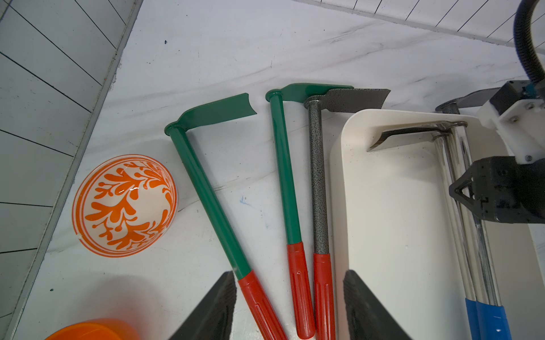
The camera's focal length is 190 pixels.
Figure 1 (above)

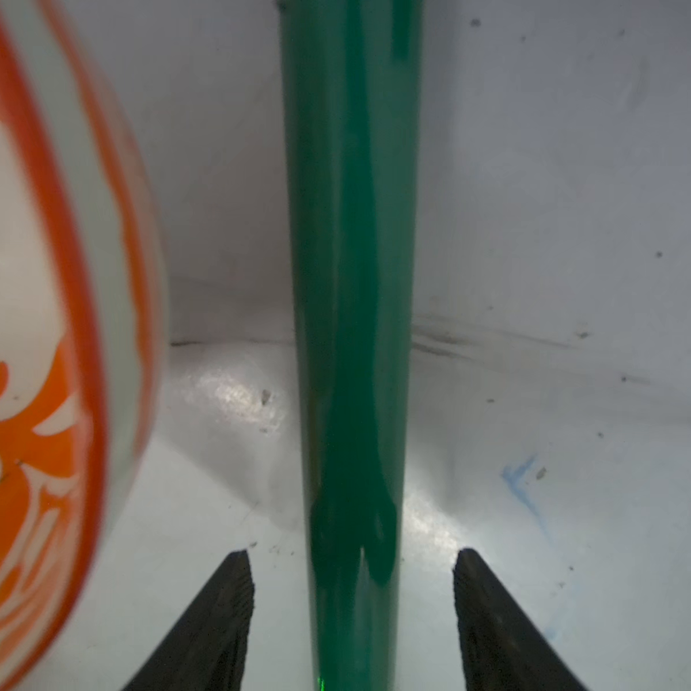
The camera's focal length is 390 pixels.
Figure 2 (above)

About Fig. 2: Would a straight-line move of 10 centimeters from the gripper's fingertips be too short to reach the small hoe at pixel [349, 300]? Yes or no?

No.

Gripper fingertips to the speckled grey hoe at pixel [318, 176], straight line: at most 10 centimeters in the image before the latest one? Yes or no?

No.

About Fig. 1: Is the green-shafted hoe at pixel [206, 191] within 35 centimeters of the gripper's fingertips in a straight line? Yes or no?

Yes.

